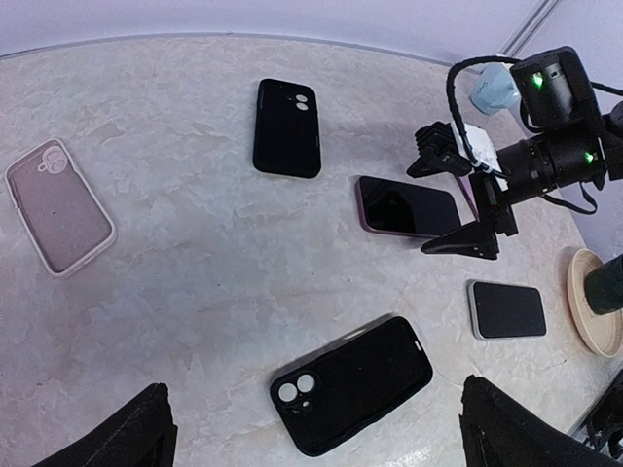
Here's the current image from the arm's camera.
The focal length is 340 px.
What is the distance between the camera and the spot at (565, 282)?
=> Around 45.7 centimeters.
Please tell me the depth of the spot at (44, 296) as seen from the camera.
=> Maybe 23.2 centimeters.
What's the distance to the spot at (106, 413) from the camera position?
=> It's 21.1 centimeters away.
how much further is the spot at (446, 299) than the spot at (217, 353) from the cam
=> Close to 9.8 centimeters.
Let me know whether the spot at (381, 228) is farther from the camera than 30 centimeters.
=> yes
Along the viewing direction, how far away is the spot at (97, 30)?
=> About 39.2 centimeters from the camera.
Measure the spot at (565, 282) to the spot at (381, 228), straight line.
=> 36.3 centimeters or so.
